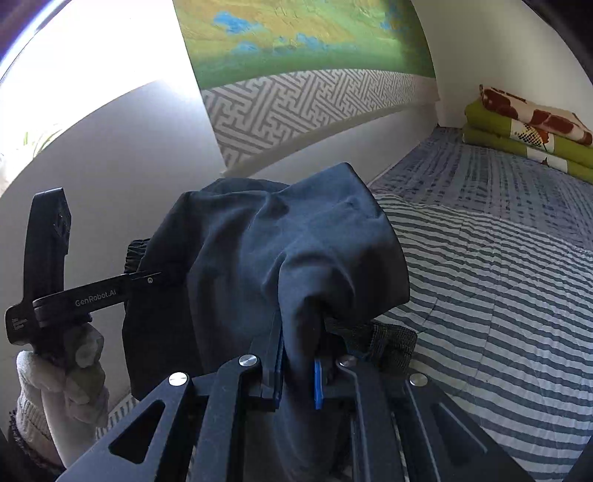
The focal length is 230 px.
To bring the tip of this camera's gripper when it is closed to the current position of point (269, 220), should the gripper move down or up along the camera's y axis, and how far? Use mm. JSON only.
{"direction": "up", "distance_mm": 58}

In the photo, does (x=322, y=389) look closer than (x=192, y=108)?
Yes

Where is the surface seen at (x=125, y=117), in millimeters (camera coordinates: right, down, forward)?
(-232, -184, 197)

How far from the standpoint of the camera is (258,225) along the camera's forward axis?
144 millimetres

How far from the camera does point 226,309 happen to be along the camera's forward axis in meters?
0.15

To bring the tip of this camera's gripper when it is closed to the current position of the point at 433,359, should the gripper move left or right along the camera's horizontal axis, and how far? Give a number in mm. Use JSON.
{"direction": "right", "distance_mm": 173}

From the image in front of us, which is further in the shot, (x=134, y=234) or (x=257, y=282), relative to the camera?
(x=134, y=234)

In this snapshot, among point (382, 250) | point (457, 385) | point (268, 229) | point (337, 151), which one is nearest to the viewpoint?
point (382, 250)

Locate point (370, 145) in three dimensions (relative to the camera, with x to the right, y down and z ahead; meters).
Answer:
(0.204, -0.303, 0.564)

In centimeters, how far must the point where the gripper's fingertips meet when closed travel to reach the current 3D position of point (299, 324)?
4.6

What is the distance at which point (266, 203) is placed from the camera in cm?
15.3

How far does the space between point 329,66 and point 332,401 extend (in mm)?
533

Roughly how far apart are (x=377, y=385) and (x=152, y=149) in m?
0.35

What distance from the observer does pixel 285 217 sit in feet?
0.47

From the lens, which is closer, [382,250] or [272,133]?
[382,250]

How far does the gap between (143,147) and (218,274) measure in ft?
0.80

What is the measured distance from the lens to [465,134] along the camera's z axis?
2.265 feet

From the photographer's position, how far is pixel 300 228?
0.12 m

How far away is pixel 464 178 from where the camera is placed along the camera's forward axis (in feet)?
1.70

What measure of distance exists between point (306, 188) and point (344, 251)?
68 mm

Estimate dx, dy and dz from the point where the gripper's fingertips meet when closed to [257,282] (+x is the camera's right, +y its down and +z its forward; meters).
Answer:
(-0.025, -0.019, 0.005)

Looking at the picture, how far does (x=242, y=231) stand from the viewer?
0.15 m

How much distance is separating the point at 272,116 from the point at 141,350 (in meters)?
0.37

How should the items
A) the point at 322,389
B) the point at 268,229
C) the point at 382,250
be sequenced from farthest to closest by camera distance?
1. the point at 268,229
2. the point at 382,250
3. the point at 322,389

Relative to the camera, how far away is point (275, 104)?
12.70 inches

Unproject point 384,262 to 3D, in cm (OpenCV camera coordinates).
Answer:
(4.0, 0.4, 10.0)

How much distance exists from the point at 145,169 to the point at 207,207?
0.611ft
